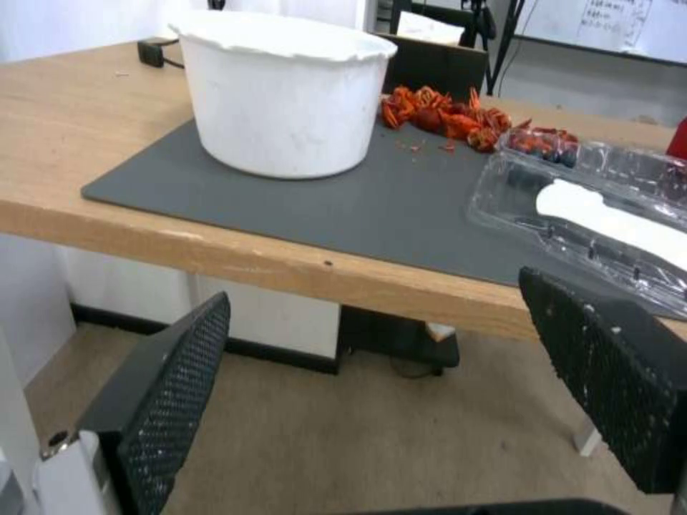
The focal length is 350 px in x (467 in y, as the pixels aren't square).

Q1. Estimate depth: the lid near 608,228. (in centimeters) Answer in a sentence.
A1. The depth is 28.0 cm.

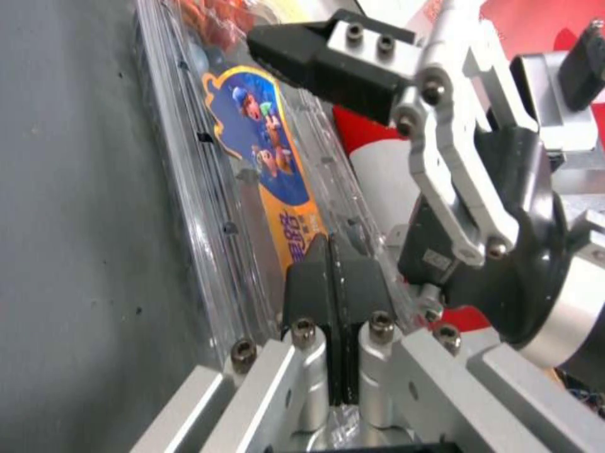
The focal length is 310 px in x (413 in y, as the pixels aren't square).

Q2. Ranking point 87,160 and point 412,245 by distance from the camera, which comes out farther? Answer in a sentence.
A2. My answer is point 412,245.

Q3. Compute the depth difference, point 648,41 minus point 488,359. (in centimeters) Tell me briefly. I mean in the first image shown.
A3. 81.7 cm more distance.

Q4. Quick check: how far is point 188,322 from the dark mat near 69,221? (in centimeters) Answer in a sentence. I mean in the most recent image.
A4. I'd say 4.9 cm.

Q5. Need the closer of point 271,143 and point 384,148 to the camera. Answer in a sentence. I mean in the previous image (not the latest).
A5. Point 271,143 is in front.

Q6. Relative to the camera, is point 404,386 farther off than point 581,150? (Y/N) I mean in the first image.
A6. Y.

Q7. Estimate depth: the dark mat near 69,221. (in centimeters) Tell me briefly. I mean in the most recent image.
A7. About 10.3 cm from the camera.

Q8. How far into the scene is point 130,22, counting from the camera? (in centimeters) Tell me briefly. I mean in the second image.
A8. Depth: 17.3 cm.

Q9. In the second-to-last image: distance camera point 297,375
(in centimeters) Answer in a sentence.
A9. The camera is 118.1 cm from point 297,375.

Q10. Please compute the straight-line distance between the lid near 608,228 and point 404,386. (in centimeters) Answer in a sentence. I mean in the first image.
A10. I'd say 98.6 cm.

